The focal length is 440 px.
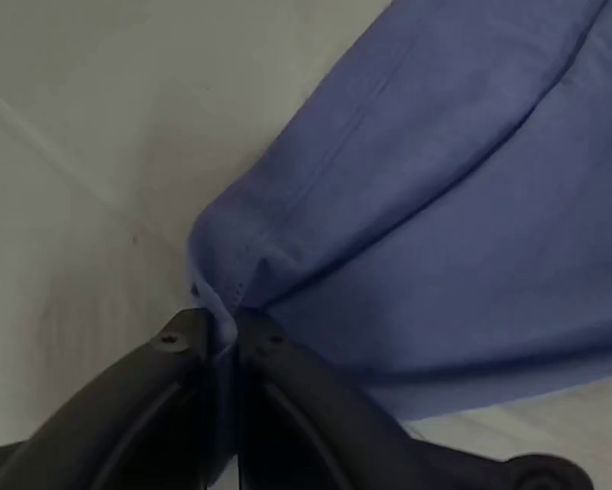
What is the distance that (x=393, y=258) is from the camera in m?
0.15

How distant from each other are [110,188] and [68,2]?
0.302ft

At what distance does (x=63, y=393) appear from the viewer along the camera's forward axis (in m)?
0.11

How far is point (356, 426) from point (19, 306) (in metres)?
0.10

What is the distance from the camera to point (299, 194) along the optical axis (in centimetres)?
14.1

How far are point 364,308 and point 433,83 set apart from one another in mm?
95

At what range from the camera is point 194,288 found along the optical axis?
0.12 m

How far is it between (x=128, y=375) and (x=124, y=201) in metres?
0.07

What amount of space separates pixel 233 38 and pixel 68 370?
132mm

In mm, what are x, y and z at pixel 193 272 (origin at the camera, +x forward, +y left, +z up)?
(123, 32, -9)

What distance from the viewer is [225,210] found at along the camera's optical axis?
13.5 cm

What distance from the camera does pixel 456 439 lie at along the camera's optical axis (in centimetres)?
14.9

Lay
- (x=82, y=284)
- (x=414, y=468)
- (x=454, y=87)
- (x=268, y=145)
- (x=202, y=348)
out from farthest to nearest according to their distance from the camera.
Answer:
(x=454, y=87)
(x=268, y=145)
(x=82, y=284)
(x=202, y=348)
(x=414, y=468)

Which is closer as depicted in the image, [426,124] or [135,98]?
[135,98]

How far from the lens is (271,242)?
135mm

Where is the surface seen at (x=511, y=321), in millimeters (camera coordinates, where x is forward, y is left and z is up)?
(152, -75, -31)

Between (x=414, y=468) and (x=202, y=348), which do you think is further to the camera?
(x=202, y=348)

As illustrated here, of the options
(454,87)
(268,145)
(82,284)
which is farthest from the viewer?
(454,87)

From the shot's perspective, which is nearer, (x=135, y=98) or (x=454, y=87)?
(x=135, y=98)

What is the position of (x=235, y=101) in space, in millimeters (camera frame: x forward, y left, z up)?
(146, 24, 50)

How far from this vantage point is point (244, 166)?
5.54 inches

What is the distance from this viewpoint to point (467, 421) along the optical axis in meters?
0.15

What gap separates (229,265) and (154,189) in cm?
3.4
